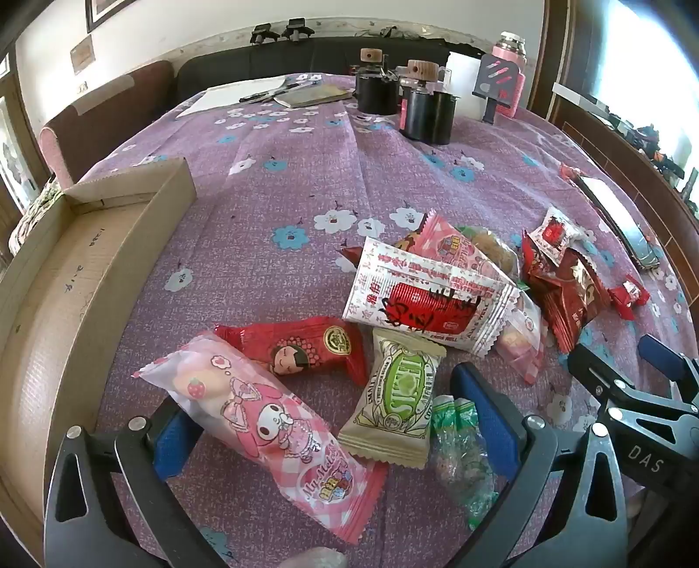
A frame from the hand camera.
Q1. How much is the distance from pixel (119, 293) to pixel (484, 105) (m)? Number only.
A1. 0.463

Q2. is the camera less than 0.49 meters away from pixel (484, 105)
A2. Yes

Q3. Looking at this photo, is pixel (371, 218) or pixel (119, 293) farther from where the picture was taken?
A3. pixel (371, 218)

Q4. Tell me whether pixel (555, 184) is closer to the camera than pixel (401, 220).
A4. No

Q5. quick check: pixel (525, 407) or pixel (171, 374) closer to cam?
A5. pixel (171, 374)

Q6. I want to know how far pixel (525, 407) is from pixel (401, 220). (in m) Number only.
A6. 0.136

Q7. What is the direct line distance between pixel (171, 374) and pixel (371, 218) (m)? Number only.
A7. 0.146

